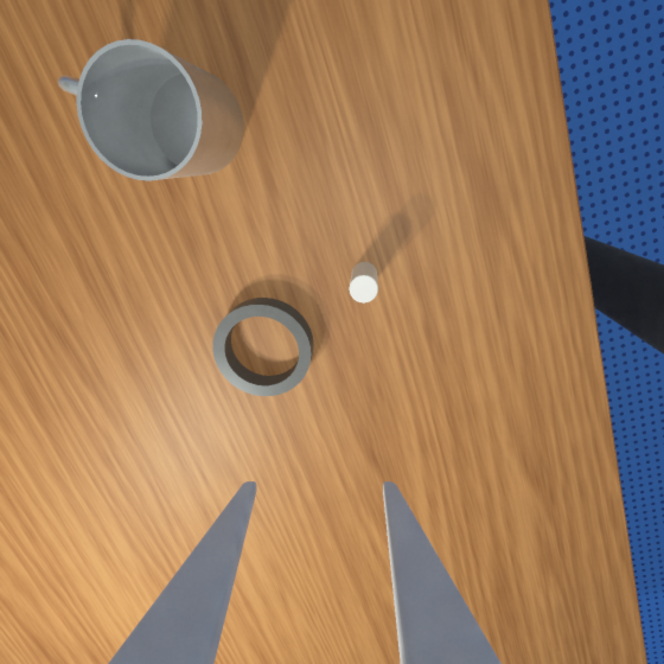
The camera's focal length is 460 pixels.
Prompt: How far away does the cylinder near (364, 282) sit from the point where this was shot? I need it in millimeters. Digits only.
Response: 403

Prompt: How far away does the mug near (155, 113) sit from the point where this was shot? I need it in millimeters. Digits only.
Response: 416

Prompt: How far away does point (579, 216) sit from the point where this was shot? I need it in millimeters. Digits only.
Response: 423

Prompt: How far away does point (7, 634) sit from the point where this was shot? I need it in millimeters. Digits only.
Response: 690

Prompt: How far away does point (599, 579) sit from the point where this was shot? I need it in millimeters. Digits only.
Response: 568

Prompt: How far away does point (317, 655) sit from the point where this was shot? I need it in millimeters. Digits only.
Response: 654

